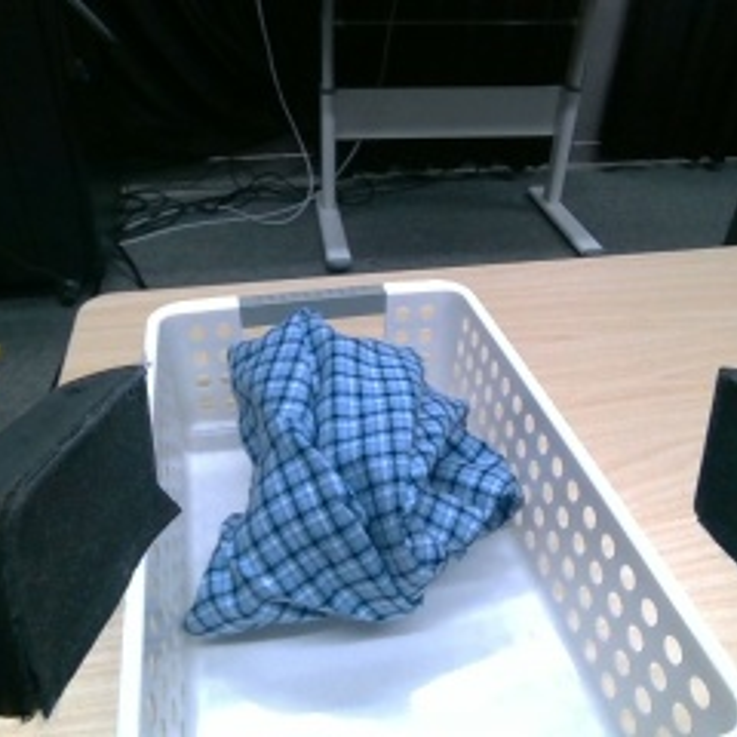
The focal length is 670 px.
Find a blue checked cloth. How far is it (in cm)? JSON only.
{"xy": [385, 489], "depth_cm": 23.5}
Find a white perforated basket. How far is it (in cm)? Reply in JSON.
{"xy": [557, 643], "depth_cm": 27.4}
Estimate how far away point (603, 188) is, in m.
2.42
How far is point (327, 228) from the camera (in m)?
1.99
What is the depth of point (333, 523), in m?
0.24
